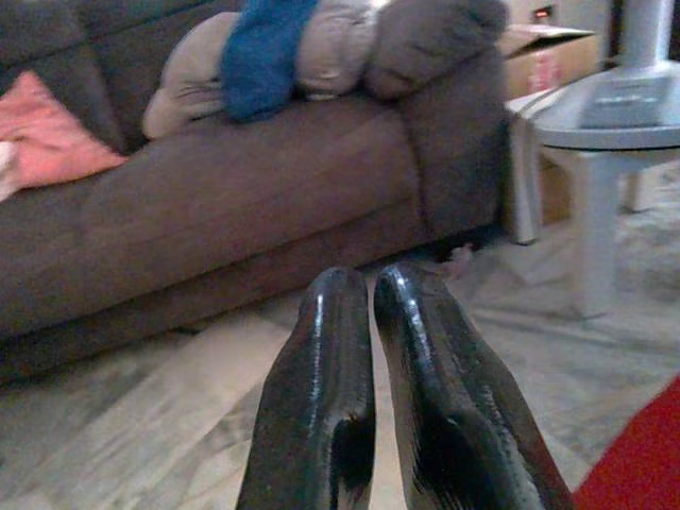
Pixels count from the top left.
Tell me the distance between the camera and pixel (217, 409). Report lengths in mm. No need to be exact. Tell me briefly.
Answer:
888 mm from the camera.
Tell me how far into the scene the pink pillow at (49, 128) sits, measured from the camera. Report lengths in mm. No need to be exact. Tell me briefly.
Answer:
1050 mm.
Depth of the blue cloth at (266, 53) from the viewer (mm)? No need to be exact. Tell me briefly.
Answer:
I'd estimate 862 mm.
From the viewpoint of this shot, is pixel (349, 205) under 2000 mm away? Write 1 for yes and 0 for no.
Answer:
1
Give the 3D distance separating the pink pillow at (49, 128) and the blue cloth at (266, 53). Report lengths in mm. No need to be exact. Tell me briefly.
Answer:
~605 mm
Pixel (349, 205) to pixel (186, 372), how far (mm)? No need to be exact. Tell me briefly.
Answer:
Somewhere around 546 mm.
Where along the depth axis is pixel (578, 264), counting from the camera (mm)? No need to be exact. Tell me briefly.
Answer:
I'd say 786 mm.
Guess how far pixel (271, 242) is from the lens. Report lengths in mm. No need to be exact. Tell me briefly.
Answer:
Roughly 917 mm from the viewpoint.
